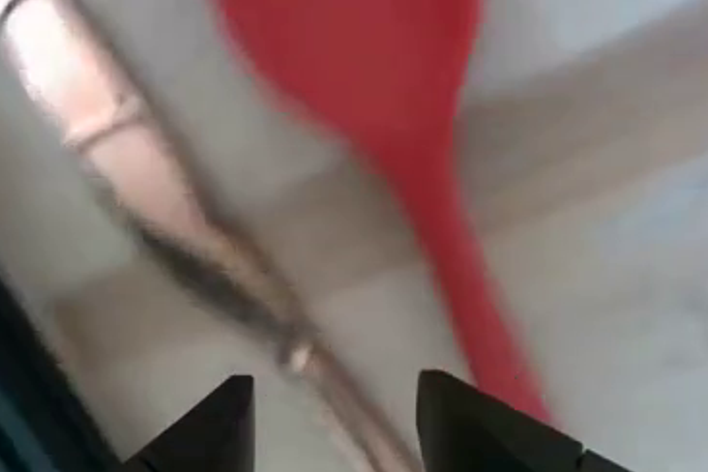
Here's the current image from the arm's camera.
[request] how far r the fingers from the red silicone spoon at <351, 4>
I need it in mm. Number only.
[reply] 69
